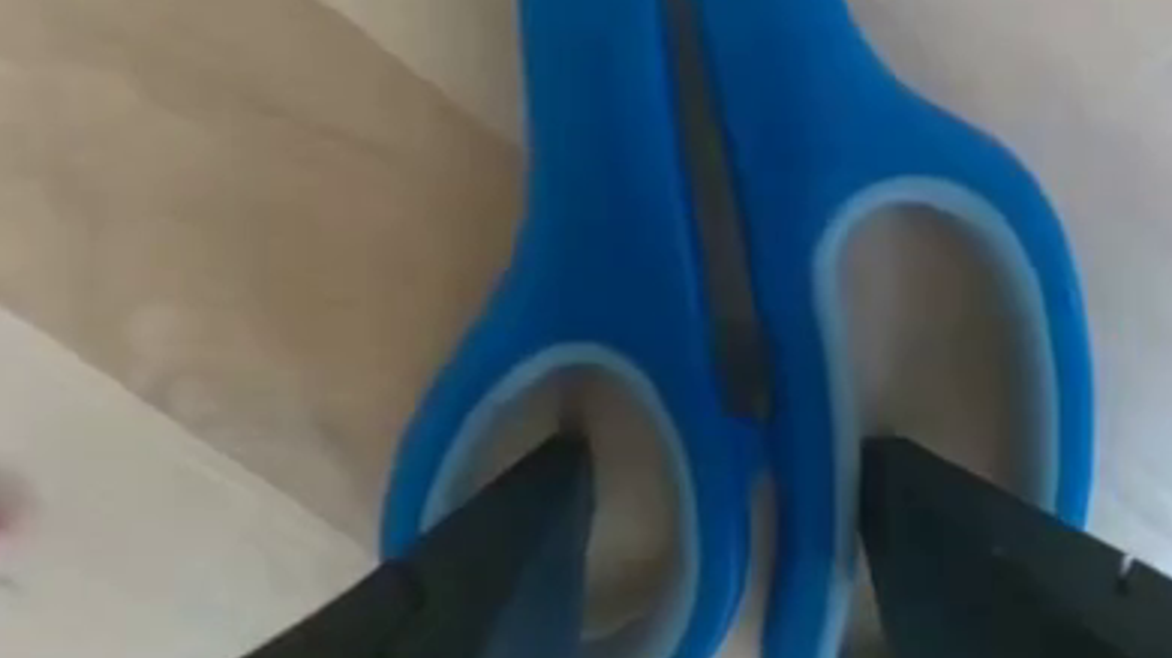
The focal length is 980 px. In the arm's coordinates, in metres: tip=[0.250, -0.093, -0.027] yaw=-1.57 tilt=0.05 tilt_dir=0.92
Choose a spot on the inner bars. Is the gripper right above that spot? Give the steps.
Inner bars: pixel (731, 401)
Spot straight below the gripper: (746, 494)
Gap right in the picture ≈ -0.003 m
Gap up in the picture ≈ 0.014 m
Picture right, in the arm's axes = (cos(yaw), sin(yaw)) = (cos(-1.57), sin(-1.57)) = (0.001, -1.000)
Picture up, in the arm's axes = (-sin(yaw), cos(yaw)) = (1.000, 0.001)
Move = gap right × picture right + gap up × picture up = -0.003 × (0.001, -1.000) + 0.014 × (1.000, 0.001) = (0.014, 0.003) m
Goal = tip + move = (0.250, -0.093) + (0.014, 0.003) = (0.264, -0.090) m
Distance to move = √(0.014² + 0.003²) = 0.014 m
Lined up (within 0.02 m)? 0.014 < 0.02, so yes
